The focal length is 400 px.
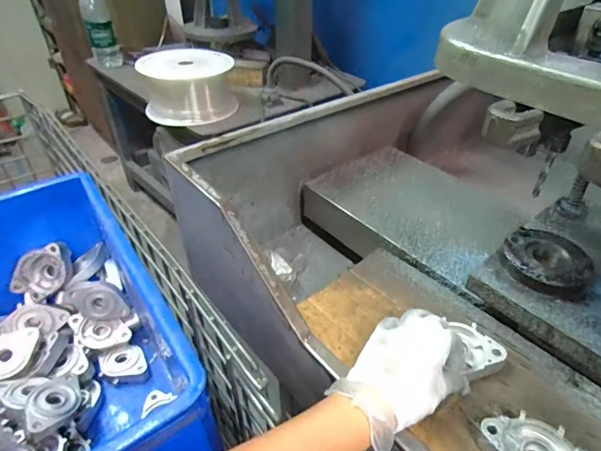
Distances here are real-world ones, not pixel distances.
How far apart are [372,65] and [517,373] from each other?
1.535 metres

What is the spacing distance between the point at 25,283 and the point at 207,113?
0.878 metres

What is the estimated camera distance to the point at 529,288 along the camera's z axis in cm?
47.5

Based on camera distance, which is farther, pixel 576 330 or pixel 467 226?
pixel 467 226

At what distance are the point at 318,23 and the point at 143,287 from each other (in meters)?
1.668

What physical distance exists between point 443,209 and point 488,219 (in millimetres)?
78

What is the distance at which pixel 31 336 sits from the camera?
68.9cm

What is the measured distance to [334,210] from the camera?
73.6 cm

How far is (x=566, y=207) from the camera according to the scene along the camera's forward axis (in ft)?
1.465

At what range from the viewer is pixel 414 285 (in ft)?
1.771

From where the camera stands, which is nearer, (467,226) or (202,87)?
(467,226)

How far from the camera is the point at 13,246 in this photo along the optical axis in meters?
0.756

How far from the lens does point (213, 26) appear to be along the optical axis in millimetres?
1702

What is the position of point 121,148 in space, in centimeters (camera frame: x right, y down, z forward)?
(-91.1, -40.3, 215.7)

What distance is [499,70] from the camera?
30.2cm

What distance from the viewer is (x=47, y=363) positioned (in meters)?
0.682

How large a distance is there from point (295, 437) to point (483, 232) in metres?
0.469

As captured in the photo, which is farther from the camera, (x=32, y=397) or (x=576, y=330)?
(x=32, y=397)

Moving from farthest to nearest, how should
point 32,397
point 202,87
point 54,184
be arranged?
point 202,87 > point 54,184 > point 32,397

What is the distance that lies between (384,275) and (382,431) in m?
0.248

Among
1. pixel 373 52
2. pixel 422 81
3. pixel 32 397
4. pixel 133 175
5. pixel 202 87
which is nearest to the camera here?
pixel 32 397

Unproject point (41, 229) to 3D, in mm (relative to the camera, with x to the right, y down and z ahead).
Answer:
(-460, 6, 767)

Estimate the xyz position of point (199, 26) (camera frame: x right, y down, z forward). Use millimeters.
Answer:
(-411, -824, 1682)
